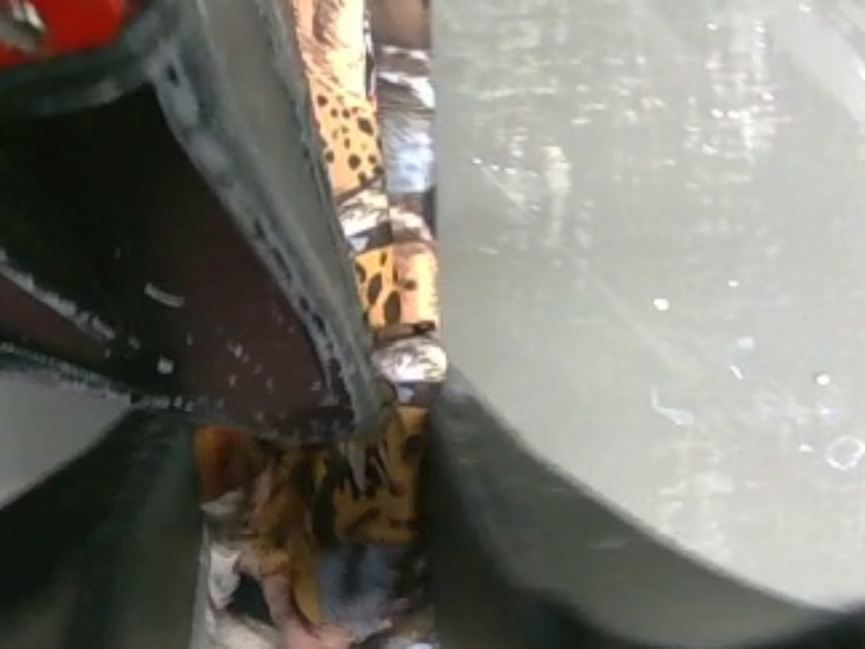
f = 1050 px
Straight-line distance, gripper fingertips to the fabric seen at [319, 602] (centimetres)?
The gap between the jaw tips and the fabric seen at [319, 602] is about 3.2 cm.
